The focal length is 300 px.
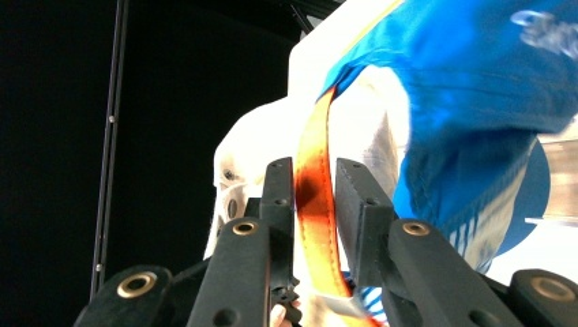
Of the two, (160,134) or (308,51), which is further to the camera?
(160,134)

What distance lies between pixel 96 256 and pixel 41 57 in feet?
2.348

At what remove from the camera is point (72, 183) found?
40.66 inches

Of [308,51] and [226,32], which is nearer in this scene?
[308,51]

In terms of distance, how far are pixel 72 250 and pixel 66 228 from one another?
80 mm

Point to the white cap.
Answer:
[248, 146]

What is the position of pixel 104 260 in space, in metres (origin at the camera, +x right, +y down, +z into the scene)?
(-0.663, 0.352, 1.059)

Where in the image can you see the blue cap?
[470,87]

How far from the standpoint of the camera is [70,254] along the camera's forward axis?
1.019 metres

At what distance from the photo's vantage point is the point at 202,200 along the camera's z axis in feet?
4.089

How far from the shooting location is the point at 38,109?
39.38 inches

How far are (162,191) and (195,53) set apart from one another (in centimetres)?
59.9

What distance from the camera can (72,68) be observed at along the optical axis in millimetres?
1050

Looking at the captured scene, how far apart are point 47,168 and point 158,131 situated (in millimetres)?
382

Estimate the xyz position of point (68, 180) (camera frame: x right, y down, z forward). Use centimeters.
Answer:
(-76.8, 6.1, 102.8)

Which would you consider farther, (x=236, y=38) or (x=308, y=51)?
(x=236, y=38)

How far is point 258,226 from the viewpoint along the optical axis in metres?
0.073

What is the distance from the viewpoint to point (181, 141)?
1.221 metres

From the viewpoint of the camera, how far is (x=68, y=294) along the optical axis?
1.012m
